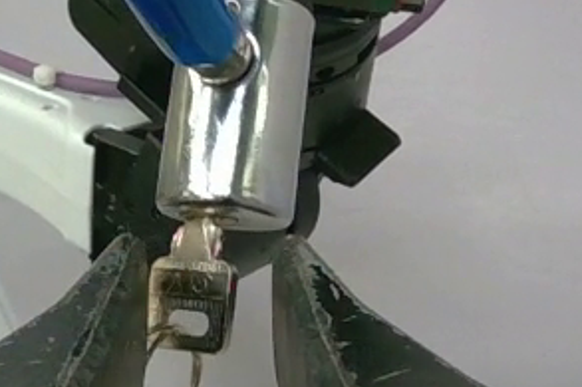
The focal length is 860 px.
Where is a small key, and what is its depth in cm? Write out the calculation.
Position in the image: (195, 278)
Opposite edges: (186, 349), (199, 221)
Size in pixels = √((199 − 186)² + (349 − 221)²) = 129 px
Real size ≈ 2.1 cm
Depth = focal length × real size ÷ size in pixels = 860 × 2.1 ÷ 129 = 14.0 cm
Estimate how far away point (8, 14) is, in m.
0.69
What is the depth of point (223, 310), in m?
0.14
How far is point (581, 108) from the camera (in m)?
0.72
